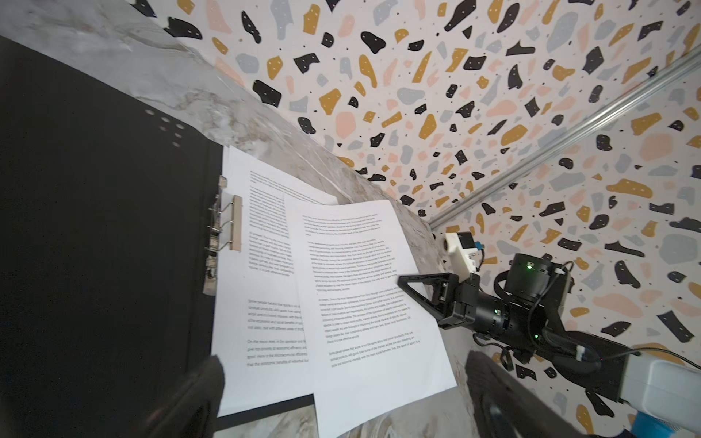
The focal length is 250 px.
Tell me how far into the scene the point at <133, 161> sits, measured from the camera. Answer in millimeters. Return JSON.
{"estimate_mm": 238}
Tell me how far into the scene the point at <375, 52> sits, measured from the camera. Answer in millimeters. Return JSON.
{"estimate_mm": 470}
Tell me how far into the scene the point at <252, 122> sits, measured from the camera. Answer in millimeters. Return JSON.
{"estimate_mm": 415}
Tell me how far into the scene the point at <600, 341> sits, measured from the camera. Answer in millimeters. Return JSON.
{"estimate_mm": 292}
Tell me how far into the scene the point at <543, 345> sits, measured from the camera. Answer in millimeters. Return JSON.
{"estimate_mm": 315}
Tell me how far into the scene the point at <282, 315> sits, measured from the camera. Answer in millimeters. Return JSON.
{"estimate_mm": 280}
